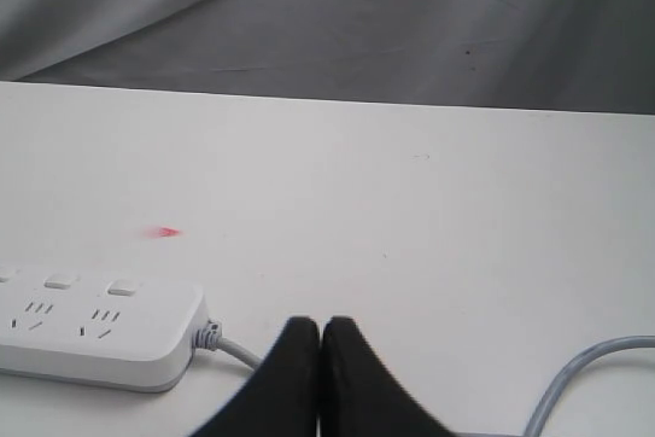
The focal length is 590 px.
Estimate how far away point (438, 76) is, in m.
1.21
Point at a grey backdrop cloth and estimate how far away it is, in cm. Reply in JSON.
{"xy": [561, 34], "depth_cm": 112.9}
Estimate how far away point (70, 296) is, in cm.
36.2
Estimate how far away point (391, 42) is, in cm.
117.9
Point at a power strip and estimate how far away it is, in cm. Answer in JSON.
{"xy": [94, 327], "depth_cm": 34.1}
